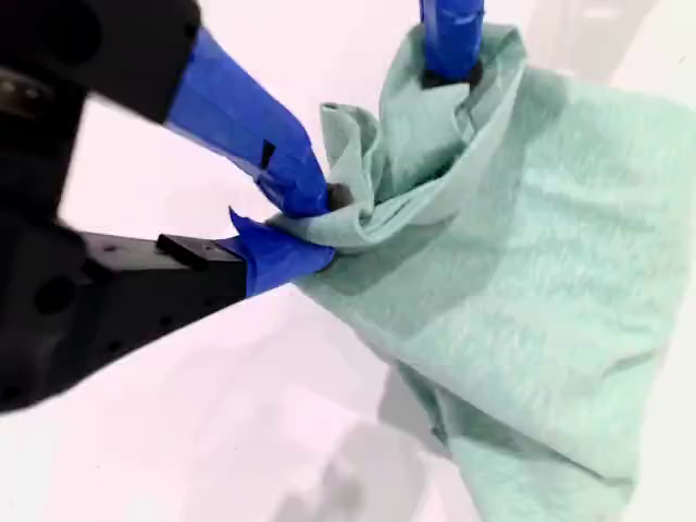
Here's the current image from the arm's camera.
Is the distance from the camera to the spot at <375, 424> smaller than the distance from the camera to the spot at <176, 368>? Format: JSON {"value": true}
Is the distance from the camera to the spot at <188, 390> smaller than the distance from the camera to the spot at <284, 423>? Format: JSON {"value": false}
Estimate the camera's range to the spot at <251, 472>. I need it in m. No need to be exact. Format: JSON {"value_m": 0.22}
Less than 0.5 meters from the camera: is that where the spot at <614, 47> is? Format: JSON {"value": true}
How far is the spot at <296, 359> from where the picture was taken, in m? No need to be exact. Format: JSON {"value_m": 0.23}
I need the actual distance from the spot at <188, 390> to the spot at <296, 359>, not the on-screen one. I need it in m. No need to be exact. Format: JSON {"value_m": 0.07}
